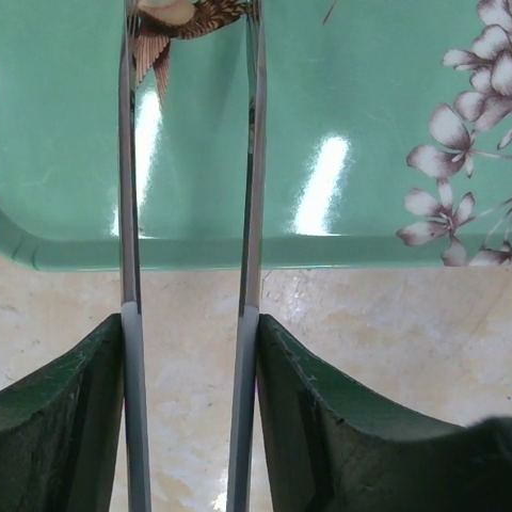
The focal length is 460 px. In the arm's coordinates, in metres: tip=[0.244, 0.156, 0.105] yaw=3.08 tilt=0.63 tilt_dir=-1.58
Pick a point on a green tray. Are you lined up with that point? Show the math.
Green tray: pixel (379, 203)
Where the gripper would land if lowered vertically: (202, 263)
Offset right in the picture ≈ 0.085 m
Offset up in the picture ≈ 0.028 m
Picture right, in the arm's axes = (cos(yaw), sin(yaw)) = (cos(3.08), sin(3.08)) = (-0.998, 0.062)
Picture up, in the arm's axes = (-sin(yaw), cos(yaw)) = (-0.062, -0.998)
Move = offset right × picture right + offset up × picture up = 0.085 × (-0.998, 0.062) + 0.028 × (-0.062, -0.998) = (-0.087, -0.023) m
Target = tip + move = (0.244, 0.156) + (-0.087, -0.023) = (0.157, 0.133) m
Distance to move = √((-0.087)² + (-0.023)²) = 0.090 m
Lined up (within 0.02 m)? 0.090 ≥ 0.02, so no
